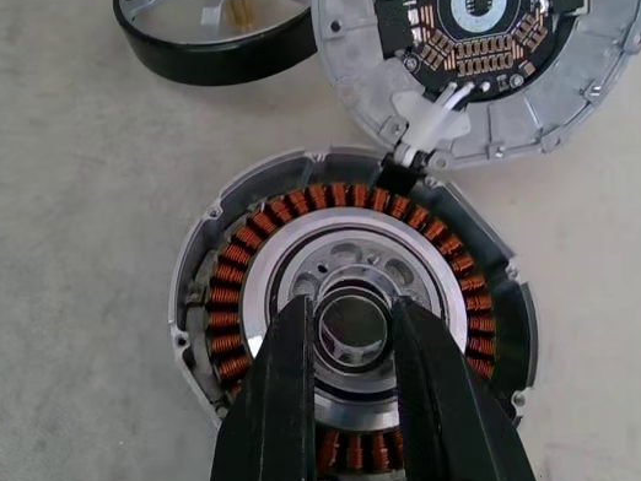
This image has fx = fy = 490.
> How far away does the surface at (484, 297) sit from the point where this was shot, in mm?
132 mm
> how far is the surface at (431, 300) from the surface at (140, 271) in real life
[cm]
8.4 cm
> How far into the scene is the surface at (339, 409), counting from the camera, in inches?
4.4 in
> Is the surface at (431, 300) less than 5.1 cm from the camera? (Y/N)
N
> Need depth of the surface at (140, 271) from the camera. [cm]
14.2 cm
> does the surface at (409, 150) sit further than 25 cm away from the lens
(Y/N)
N
